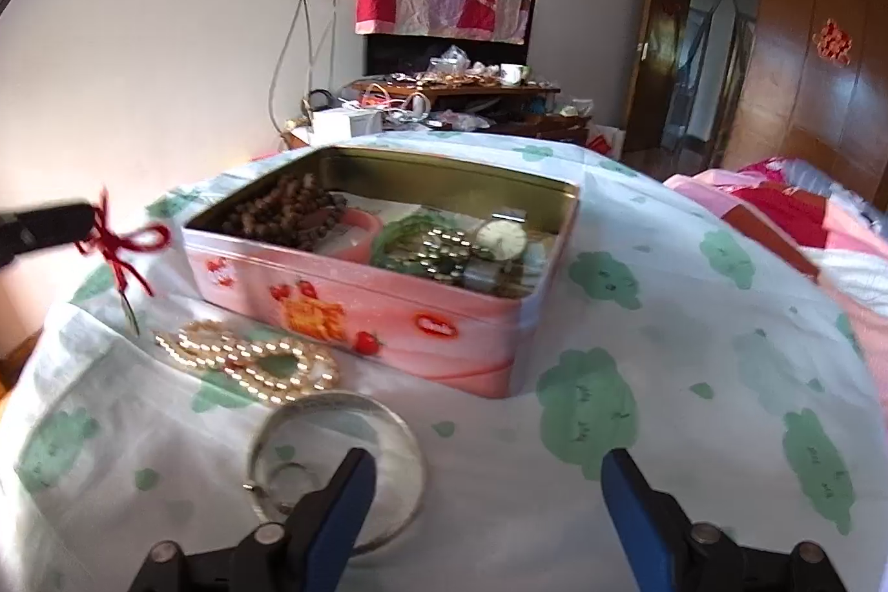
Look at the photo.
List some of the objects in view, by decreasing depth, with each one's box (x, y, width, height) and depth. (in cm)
1. white cup: [501, 64, 23, 23]; 132.8 cm
2. white box: [309, 108, 73, 39]; 100.5 cm
3. pearl necklace: [155, 321, 183, 84]; 15.3 cm
4. pink metal tin box: [184, 147, 394, 251]; 14.2 cm
5. silver bangle bracelet: [243, 390, 183, 166]; 13.0 cm

